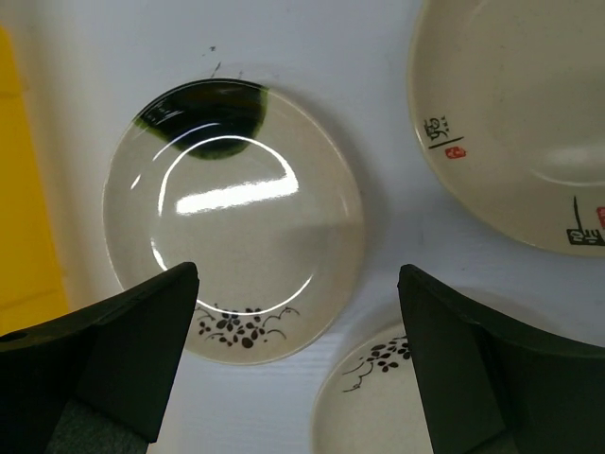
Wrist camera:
**Question:** Which side should I shove the yellow plastic bin at [32, 295] from, right or left, so it slides out of the frame across the closer side edge?
**Answer:** right

**Question:** If you pull the yellow plastic bin at [32, 295] toward the centre of the photo, on which side of it are you, right or left?
**Answer:** right

